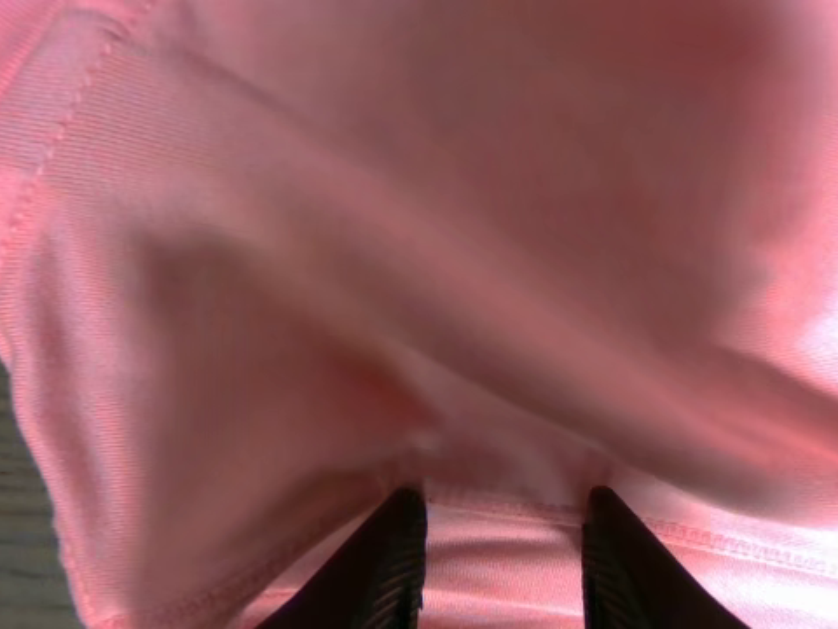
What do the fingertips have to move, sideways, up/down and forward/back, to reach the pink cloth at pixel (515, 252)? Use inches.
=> right by 0.2 / up by 1.7 / forward by 0.5
